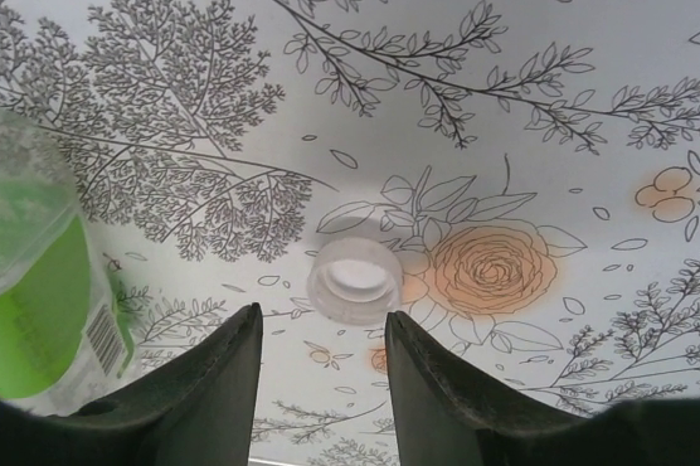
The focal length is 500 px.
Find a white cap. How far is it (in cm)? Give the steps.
Pixel: (354, 280)
Opposite edges: (309, 277), (402, 284)
Size in pixels = √((402 − 309)² + (284 − 277)²) = 93 px
Real size ≈ 3.2 cm
Distance from the camera = focal length × real size / size in pixels = 500 × 3.2 / 93 = 17.2 cm
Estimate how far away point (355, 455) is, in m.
0.249
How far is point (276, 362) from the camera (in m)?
0.207
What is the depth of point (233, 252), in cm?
16.9
